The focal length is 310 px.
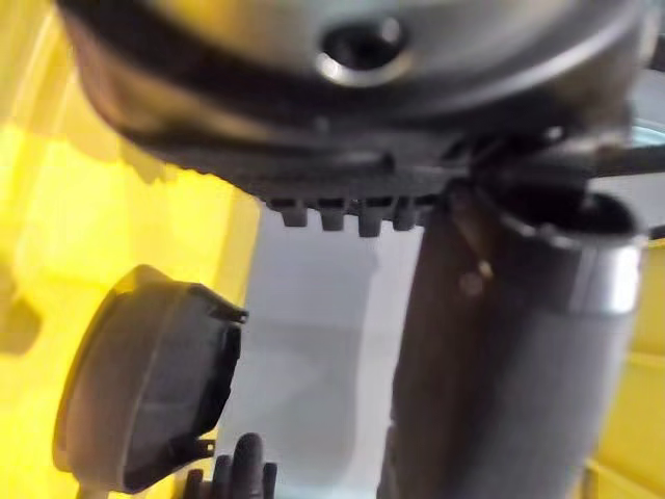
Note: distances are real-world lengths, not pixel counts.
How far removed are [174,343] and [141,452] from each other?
6.7 cm

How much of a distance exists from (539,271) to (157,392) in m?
0.238

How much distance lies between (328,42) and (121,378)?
20.6cm

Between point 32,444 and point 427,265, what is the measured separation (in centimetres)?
21.5

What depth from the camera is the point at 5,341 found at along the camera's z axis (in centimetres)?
13.4

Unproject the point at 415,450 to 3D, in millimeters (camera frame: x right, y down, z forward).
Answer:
(15, 40, 67)

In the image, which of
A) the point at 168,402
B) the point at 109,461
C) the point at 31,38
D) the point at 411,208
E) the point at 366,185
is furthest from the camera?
the point at 168,402

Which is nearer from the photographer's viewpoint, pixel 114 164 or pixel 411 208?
pixel 411 208

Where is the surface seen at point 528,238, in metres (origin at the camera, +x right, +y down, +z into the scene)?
(0.026, -0.004, 0.044)

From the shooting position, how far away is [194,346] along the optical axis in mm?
249

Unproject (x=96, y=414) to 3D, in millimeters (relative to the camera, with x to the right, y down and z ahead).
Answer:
(-139, 81, 170)

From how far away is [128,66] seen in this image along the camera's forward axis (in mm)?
41

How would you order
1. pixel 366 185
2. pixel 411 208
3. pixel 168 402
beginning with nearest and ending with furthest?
pixel 366 185 → pixel 411 208 → pixel 168 402

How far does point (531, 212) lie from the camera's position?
4.8 cm

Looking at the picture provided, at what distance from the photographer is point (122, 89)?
0.044m

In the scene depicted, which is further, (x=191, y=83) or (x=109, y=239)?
(x=109, y=239)

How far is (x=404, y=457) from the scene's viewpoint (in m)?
0.072

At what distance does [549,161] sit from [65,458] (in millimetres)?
259

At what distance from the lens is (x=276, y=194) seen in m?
0.075

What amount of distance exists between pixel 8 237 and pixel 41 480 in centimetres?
13.0

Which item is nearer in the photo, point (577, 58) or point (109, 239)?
point (577, 58)

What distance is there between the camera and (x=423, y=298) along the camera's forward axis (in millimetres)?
62

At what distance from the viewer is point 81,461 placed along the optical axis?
0.170 m
